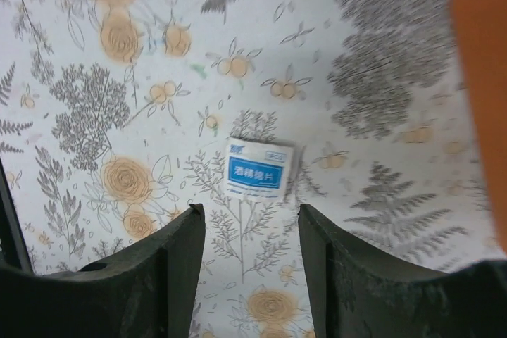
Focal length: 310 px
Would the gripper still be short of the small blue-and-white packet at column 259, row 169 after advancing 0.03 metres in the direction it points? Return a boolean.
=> True
